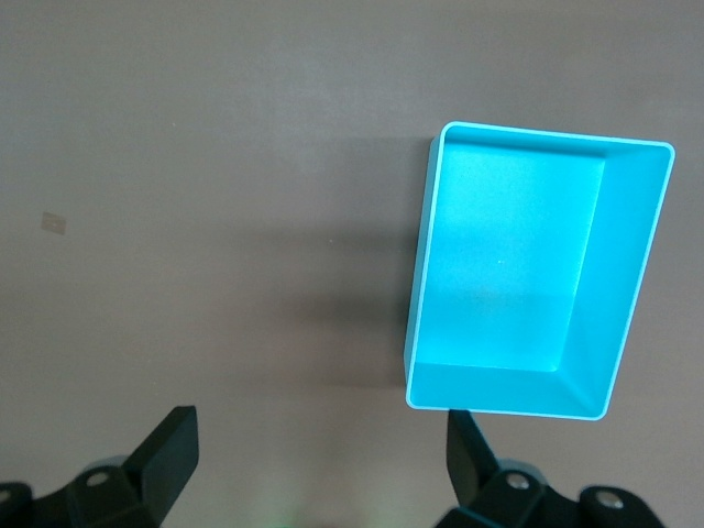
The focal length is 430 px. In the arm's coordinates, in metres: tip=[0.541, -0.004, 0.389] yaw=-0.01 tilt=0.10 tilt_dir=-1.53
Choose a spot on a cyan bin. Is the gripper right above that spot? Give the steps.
Cyan bin: pixel (507, 264)
Where the gripper would land: (341, 246)
Offset right in the image ≈ 0.216 m
Offset up in the image ≈ -0.027 m
Image right, in the arm's axes = (cos(yaw), sin(yaw)) = (cos(-0.01), sin(-0.01)) = (1.000, -0.010)
Image up, in the arm's axes = (-sin(yaw), cos(yaw)) = (0.010, 1.000)
Move = offset right × image right + offset up × image up = 0.216 × (1.000, -0.010) + (-0.027) × (0.010, 1.000) = (0.216, -0.029) m
New position = tip + move = (0.541, -0.004) + (0.216, -0.029) = (0.757, -0.033) m
Distance to move = √(0.216² + (-0.029)²) = 0.218 m
Lined up (within 0.02 m)? 0.218 ≥ 0.02, so no
